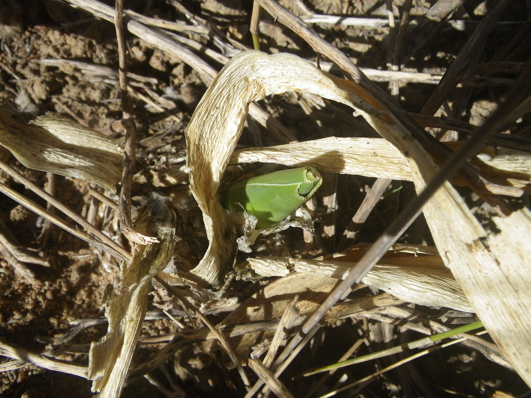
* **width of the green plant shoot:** 19 millimetres.
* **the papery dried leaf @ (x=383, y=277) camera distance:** 154 millimetres.
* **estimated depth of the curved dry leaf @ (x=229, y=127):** 162 millimetres.
